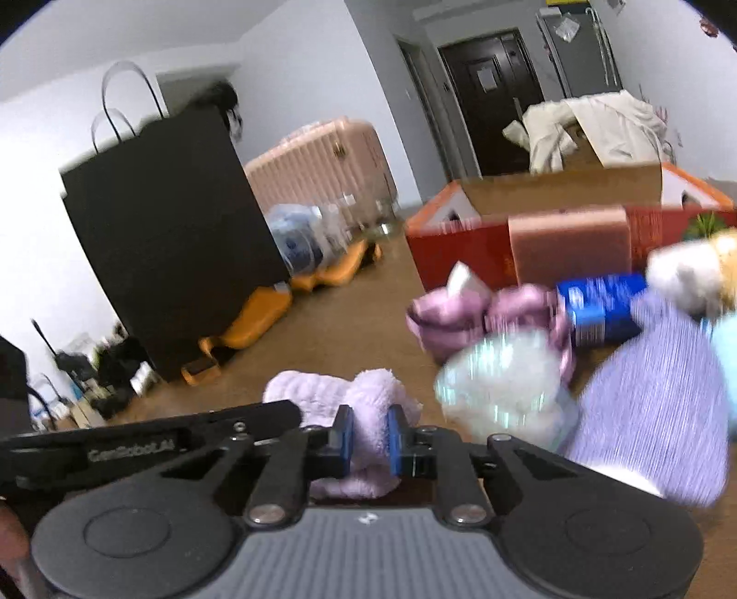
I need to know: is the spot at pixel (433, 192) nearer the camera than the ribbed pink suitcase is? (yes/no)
no
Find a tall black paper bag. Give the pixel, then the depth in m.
(170, 240), 0.382 m
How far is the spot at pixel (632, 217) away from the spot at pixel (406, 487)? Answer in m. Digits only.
0.256
